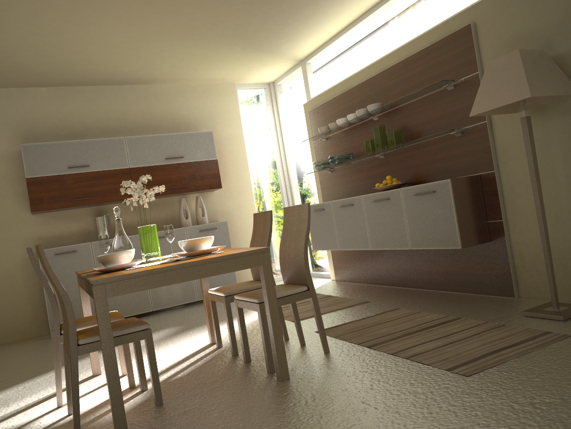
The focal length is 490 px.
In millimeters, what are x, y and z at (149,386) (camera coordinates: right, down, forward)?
(-891, 1120, 3230)

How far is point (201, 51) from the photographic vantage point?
5.76m

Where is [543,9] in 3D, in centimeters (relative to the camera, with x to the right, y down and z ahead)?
(182, -144, 349)

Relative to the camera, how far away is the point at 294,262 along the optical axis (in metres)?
3.41

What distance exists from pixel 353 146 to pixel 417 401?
3762 mm

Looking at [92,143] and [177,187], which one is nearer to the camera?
[92,143]

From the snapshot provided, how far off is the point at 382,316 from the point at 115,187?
145 inches

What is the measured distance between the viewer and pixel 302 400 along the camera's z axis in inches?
101

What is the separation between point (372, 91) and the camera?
5.25 m

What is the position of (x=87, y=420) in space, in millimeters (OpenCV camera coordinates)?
(-1111, 1154, 2778)

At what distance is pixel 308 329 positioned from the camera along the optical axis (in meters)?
4.09

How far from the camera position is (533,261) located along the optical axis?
151 inches

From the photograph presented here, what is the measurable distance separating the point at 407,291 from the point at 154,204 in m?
3.50

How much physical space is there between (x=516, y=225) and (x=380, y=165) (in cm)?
171

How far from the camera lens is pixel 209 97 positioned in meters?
7.04

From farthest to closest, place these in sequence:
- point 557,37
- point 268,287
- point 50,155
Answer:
point 50,155, point 557,37, point 268,287

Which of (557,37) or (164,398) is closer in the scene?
(164,398)

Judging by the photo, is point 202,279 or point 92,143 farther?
point 92,143

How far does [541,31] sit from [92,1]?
3544 mm

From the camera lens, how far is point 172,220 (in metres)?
6.68

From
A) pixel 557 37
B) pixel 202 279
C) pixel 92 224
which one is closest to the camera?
pixel 557 37

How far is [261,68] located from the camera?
6.80 m

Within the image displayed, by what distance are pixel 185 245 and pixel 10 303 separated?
3.83 m
